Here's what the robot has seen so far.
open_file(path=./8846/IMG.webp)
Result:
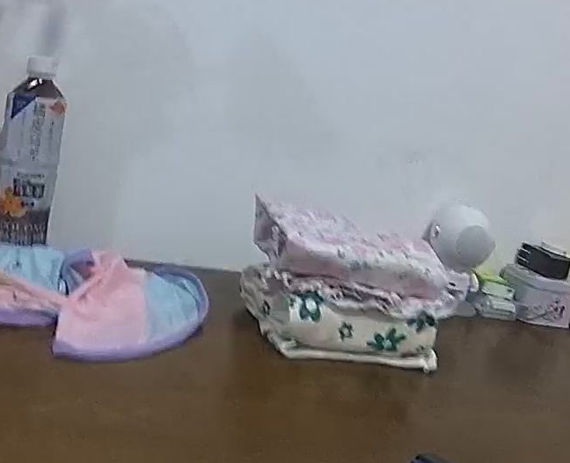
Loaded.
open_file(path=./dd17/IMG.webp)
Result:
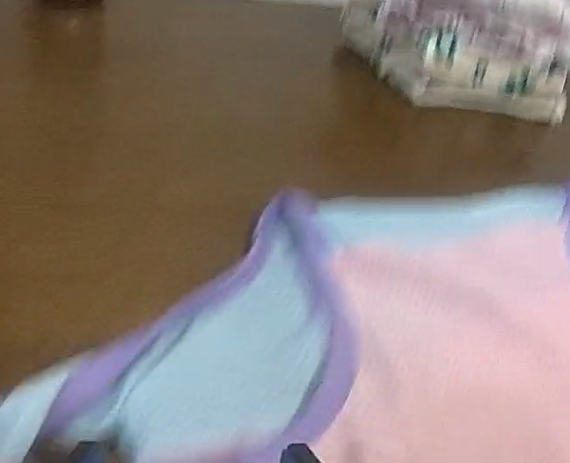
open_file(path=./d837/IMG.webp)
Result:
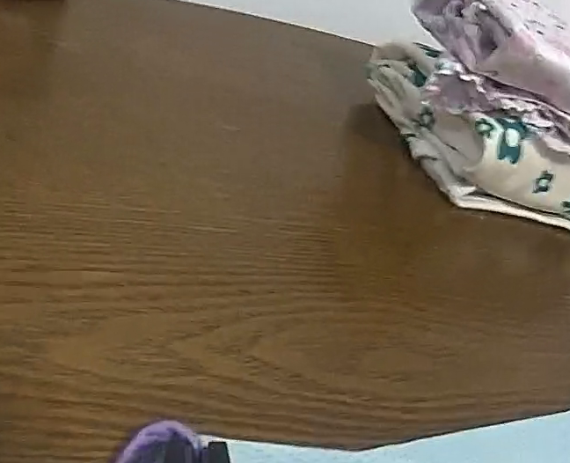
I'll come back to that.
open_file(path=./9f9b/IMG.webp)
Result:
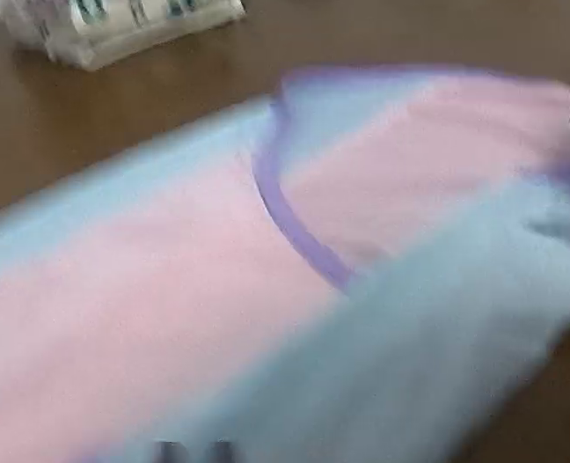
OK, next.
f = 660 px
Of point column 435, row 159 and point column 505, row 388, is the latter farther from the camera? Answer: No
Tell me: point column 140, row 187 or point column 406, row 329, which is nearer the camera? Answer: Point column 406, row 329
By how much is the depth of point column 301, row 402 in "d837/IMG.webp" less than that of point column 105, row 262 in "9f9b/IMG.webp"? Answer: 0.072 m
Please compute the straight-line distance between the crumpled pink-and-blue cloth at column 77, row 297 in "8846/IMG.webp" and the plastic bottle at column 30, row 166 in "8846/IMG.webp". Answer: 0.186 m
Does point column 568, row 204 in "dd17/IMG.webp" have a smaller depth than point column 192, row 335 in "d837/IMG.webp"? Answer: No
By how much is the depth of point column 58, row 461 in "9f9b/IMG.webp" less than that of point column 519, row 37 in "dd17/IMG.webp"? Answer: 0.276 m
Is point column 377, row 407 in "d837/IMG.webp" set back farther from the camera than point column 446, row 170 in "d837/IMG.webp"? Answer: No
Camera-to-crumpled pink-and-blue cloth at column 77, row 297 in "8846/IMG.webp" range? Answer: 0.503 m
